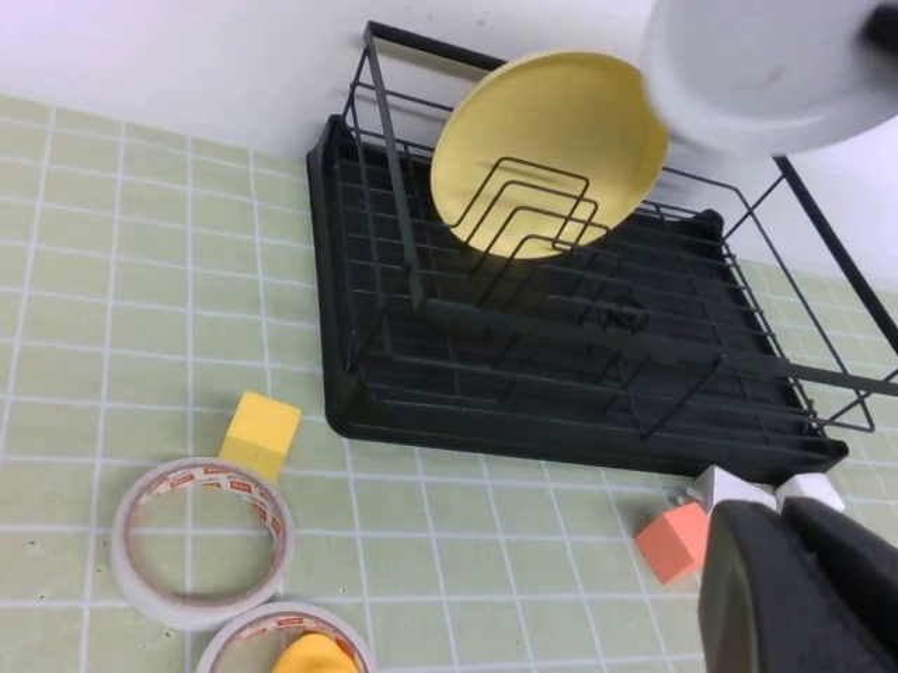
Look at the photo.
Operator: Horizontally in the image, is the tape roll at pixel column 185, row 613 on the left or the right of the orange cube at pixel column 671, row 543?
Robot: left
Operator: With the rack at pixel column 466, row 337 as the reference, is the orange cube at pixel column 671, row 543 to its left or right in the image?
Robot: right
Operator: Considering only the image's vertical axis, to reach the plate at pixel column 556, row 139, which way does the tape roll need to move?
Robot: up
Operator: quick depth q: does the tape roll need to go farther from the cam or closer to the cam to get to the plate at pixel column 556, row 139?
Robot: farther
